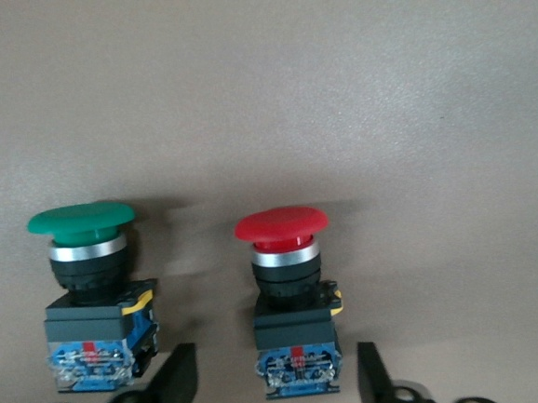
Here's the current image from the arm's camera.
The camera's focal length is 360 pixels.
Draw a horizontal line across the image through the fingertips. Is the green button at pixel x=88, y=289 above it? Yes.
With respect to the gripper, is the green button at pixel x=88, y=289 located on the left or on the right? Confirmed: left.
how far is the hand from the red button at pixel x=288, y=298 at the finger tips My estimate: 0.033m.
